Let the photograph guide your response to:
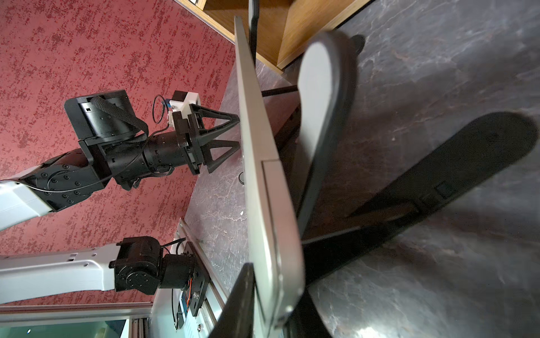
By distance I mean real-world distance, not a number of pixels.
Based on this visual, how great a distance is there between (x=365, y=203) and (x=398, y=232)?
1.25 inches

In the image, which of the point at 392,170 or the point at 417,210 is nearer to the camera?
the point at 417,210

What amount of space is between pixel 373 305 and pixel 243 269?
111 millimetres

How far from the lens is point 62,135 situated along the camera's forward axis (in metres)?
0.546

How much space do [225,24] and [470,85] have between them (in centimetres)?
31.6

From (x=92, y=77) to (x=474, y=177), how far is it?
0.849 meters

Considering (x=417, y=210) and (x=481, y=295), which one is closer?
(x=481, y=295)

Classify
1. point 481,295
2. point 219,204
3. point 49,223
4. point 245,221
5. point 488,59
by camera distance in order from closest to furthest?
point 481,295, point 488,59, point 245,221, point 219,204, point 49,223

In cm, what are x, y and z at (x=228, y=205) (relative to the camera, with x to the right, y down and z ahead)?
(-7.9, 7.6, 39.3)

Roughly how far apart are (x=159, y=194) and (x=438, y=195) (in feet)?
2.459

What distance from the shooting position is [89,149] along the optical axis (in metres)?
0.267

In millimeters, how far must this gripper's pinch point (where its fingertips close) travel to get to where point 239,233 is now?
240

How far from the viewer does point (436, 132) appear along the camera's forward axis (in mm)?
138

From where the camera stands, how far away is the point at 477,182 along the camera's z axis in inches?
4.42

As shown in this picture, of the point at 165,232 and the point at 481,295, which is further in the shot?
the point at 165,232

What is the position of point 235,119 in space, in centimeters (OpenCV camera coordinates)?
(-5.5, -7.7, 33.9)

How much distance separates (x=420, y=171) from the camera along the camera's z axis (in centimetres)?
13.7

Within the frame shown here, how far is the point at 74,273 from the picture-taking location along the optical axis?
1.058 ft

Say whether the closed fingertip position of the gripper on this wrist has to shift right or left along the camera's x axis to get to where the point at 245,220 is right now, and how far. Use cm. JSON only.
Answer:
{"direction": "left", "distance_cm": 3.5}

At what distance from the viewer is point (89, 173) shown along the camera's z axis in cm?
27.1

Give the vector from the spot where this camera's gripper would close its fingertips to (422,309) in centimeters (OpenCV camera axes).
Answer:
(9.6, 3.2, 2.1)

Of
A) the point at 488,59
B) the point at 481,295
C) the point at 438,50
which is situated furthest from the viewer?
the point at 438,50

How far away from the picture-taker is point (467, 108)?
127mm

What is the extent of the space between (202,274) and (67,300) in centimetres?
54.5

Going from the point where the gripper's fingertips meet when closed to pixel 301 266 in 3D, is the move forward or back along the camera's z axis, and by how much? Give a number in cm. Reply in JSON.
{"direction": "back", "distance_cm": 4.3}

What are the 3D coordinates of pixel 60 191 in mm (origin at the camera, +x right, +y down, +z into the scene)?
(-296, 34, 270)

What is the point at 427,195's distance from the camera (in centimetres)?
13.0
